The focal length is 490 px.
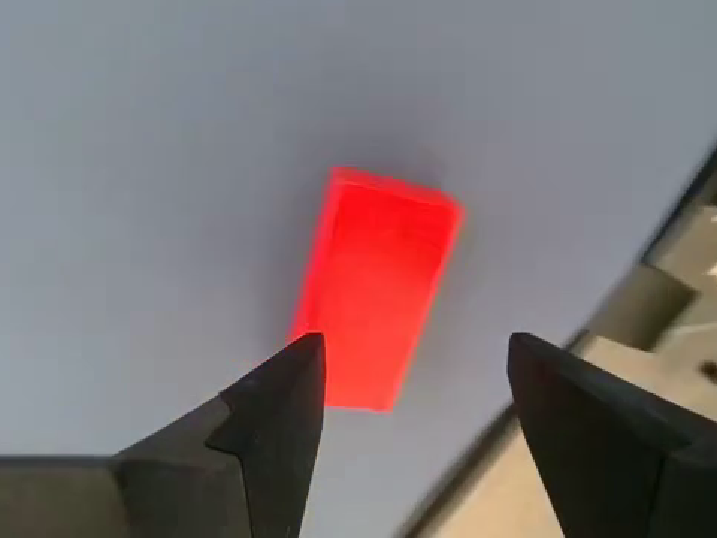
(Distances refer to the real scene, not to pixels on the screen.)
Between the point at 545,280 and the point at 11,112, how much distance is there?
0.138 meters

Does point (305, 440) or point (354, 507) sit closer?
point (305, 440)

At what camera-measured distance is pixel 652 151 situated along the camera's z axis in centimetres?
13.0

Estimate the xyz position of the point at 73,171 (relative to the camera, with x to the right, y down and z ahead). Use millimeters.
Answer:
(-63, -22, 108)

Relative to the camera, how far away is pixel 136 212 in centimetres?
11.5

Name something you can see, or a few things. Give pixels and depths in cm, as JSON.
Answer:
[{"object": "red block", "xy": [377, 284], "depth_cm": 11.4}]

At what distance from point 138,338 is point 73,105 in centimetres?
5.8

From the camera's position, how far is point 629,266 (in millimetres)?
144

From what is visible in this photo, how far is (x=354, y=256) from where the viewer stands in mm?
110

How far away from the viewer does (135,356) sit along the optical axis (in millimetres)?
130

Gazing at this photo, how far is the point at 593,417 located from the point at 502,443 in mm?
104

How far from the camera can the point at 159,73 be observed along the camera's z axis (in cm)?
10.3

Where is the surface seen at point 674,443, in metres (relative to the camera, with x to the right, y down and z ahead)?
(0.040, 0.022, 0.059)

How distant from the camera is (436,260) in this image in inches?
4.50

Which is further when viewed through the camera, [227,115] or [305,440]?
[227,115]

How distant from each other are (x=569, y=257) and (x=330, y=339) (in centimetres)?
7.5

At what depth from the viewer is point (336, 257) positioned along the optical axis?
11.0 centimetres
